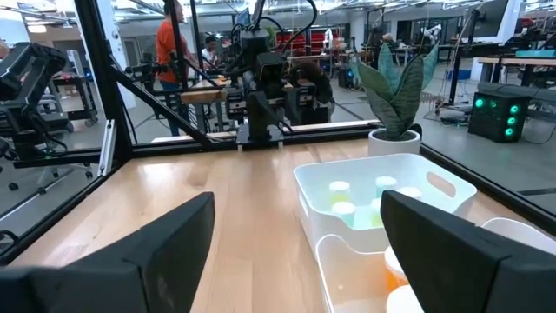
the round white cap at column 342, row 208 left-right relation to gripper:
Right.
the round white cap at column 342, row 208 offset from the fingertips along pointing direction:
18.9 centimetres.
